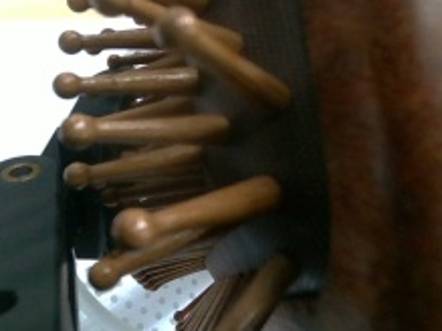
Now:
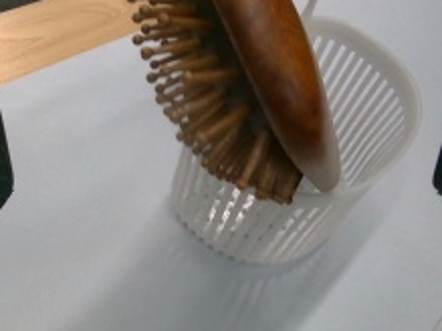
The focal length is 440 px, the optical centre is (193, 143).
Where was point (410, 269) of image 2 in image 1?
out of view
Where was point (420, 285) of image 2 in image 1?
out of view
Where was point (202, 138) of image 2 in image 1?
moved
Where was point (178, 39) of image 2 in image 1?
moved
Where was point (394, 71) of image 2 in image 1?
hidden
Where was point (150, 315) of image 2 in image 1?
out of view
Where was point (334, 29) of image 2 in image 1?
hidden
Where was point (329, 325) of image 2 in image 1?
out of view
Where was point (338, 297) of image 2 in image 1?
out of view
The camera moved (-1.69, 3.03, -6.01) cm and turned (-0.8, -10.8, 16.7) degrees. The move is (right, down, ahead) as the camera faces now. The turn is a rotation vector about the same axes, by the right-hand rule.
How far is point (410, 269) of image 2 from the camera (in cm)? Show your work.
In image 1: out of view, so can't triangulate
Estimated depth: about 27.7 cm
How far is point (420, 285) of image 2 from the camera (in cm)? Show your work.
In image 1: out of view, so can't triangulate
Estimated depth: about 27.1 cm
